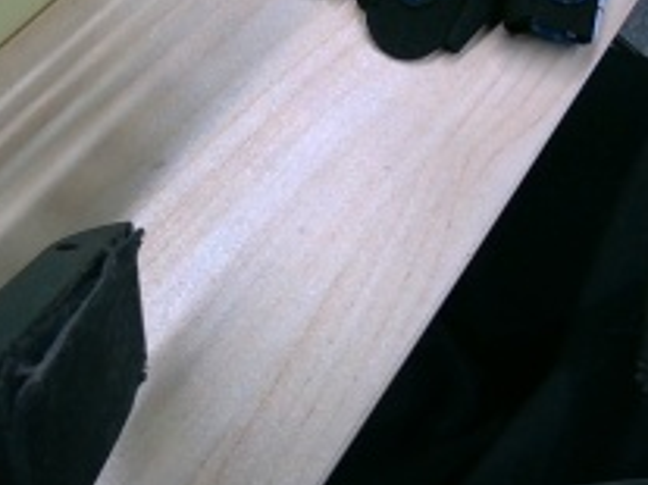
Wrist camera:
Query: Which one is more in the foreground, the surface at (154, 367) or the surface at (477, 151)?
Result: The surface at (154, 367) is in front.
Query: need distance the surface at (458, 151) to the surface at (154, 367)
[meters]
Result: Around 0.071 metres.
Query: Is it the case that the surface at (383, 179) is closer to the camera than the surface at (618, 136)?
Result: yes
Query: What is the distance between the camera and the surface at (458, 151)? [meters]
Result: 0.135 metres, roughly.
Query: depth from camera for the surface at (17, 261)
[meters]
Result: Somewhere near 0.119 metres.
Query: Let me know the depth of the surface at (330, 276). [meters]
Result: About 0.122 metres.
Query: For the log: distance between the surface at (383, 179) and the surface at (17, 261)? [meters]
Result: Around 0.068 metres.
